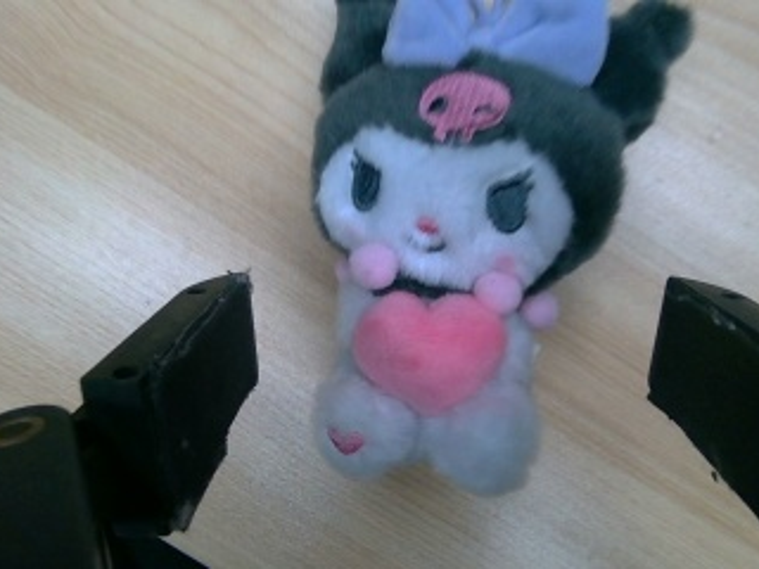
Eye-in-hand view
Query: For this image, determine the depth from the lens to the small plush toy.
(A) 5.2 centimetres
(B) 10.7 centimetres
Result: (B) 10.7 centimetres
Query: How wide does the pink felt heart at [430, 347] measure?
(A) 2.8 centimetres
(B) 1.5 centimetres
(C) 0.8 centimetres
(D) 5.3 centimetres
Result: (A) 2.8 centimetres
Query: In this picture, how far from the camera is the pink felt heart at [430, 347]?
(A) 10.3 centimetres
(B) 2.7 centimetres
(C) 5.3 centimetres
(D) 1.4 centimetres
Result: (A) 10.3 centimetres
